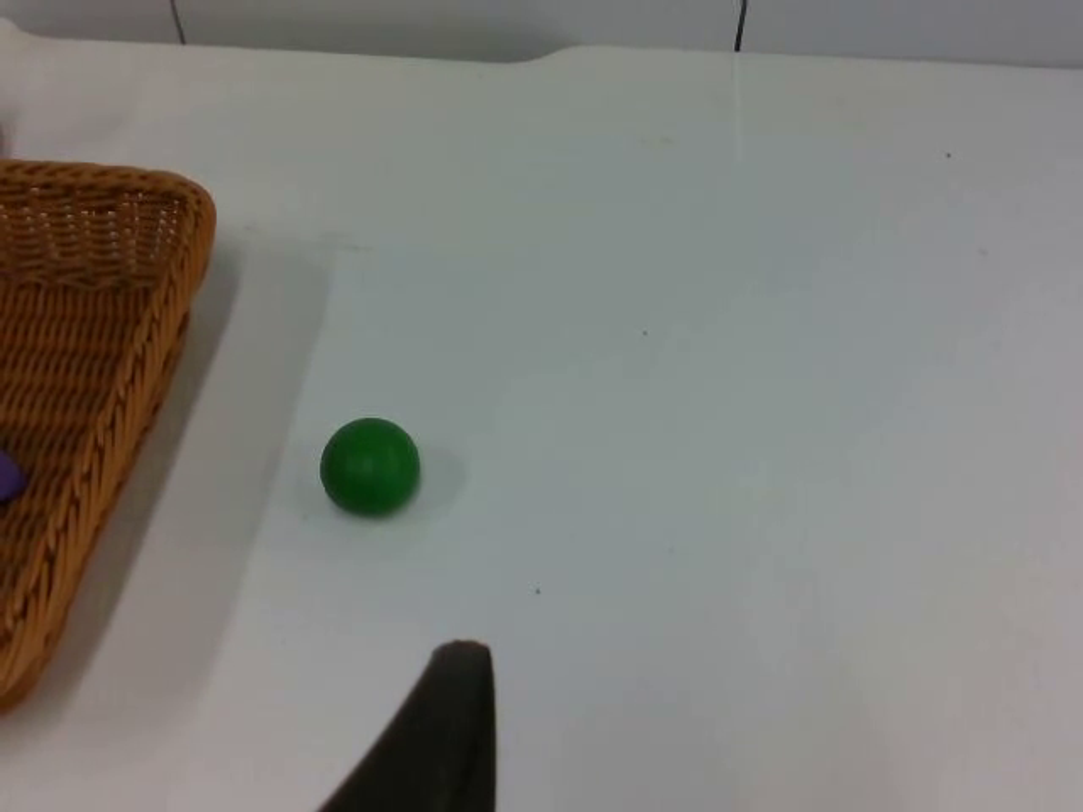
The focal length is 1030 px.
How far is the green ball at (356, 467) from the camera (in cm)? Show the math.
Physical size ≈ 4.4 cm
Edges: (320, 467), (420, 467)
Size in pixels = 420 - 320 = 100 px
Depth = focal length × physical size / size in pixels = 1030 × 4.4 / 100 = 45.3 cm
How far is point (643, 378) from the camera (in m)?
0.54
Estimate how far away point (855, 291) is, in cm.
58.1
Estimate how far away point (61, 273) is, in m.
0.56
